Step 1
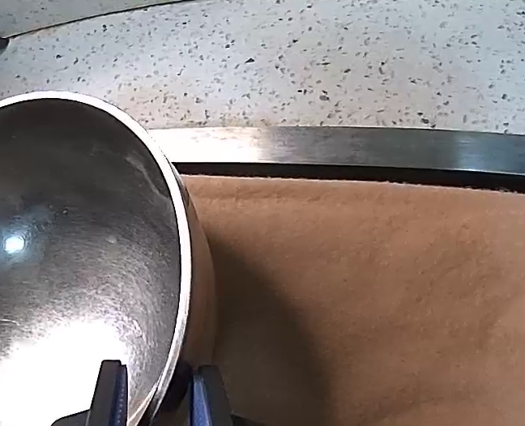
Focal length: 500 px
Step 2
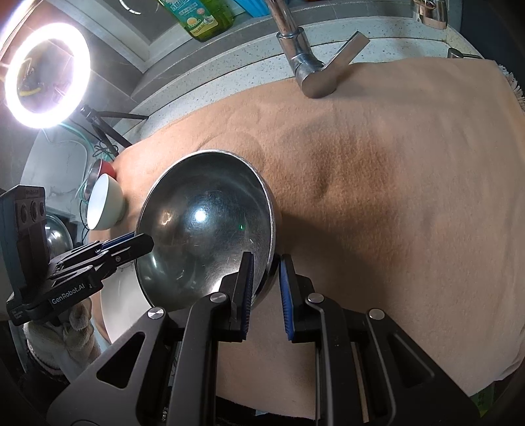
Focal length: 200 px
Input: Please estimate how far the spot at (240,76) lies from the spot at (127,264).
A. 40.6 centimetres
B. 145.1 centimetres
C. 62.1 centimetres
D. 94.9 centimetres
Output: A. 40.6 centimetres
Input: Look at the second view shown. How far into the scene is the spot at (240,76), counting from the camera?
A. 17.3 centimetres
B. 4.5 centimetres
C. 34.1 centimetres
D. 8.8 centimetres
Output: C. 34.1 centimetres
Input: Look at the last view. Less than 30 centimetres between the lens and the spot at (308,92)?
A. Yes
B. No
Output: A. Yes
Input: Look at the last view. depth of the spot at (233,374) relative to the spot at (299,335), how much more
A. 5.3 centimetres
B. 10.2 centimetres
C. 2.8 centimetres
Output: B. 10.2 centimetres
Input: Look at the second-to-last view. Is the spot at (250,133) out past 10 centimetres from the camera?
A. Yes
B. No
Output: A. Yes
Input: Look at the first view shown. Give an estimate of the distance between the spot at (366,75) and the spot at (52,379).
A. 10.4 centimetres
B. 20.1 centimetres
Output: B. 20.1 centimetres
